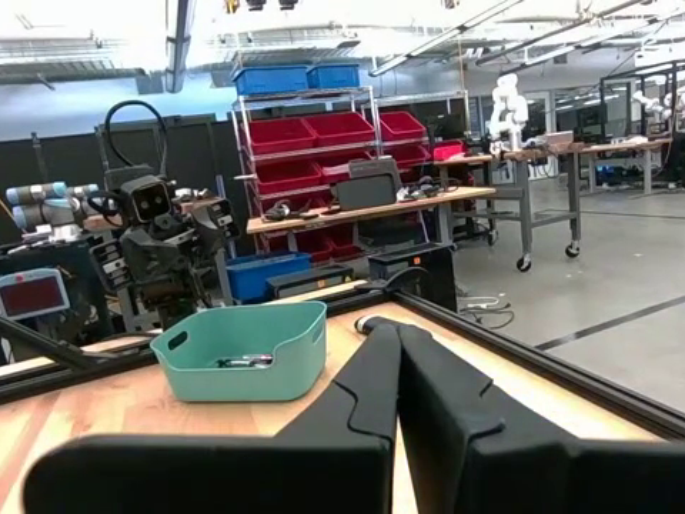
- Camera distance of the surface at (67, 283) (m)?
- approximately 2.357 m
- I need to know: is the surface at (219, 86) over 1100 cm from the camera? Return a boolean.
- false
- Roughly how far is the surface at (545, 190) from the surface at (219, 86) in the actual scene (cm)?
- approximately 353.7 cm
